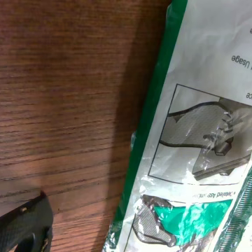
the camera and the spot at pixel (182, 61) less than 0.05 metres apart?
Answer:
no
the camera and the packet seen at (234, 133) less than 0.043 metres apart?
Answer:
no
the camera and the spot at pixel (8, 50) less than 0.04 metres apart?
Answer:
no
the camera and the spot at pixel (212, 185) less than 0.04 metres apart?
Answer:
no
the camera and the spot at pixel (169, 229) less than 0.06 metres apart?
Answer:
no
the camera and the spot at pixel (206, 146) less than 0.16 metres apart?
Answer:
yes
